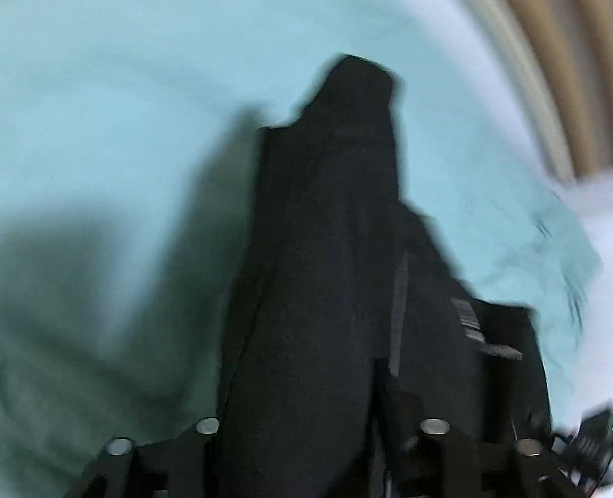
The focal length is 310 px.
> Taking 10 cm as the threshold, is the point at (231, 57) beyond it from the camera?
Yep.
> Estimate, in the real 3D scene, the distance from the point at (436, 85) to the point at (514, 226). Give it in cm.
About 41.2 cm.
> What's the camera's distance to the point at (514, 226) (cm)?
About 69.0 cm.
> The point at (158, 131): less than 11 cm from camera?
Nope.
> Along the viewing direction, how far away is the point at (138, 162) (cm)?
About 16.4 cm.
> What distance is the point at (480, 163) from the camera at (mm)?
About 645 mm.
